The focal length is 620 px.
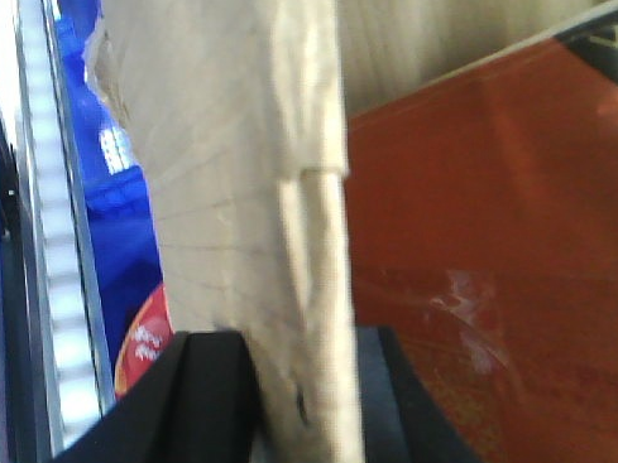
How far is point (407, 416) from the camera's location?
0.08 metres

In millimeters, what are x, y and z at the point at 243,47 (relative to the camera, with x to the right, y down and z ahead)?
(-9, -25, 84)

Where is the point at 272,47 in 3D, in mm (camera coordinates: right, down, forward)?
(-4, -23, 75)

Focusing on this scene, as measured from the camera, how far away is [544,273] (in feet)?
0.56

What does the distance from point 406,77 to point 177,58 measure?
20.2cm

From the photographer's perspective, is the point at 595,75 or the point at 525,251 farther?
the point at 525,251

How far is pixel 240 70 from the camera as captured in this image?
87 mm

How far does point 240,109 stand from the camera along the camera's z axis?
0.09m

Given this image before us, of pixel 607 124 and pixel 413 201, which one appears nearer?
pixel 607 124

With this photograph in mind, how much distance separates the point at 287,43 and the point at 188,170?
71 mm

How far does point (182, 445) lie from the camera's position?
78 mm

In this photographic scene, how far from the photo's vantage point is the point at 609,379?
0.543 feet

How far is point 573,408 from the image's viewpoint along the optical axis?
18.6 cm

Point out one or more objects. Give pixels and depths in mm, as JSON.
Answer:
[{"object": "orange-red panel", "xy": [513, 269], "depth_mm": 183}, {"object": "tan cardboard box", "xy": [225, 106], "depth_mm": 97}]

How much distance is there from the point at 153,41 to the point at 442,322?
140 mm

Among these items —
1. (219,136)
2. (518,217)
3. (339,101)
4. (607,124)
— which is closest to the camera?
(339,101)

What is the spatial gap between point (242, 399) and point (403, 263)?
0.15 m

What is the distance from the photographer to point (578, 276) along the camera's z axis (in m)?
0.16
